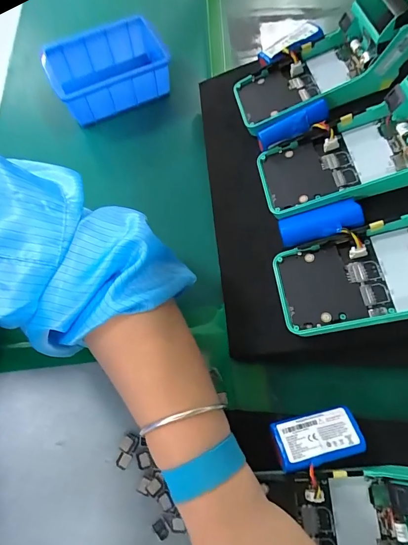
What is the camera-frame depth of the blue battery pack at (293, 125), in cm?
32.2
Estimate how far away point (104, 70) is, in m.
0.399
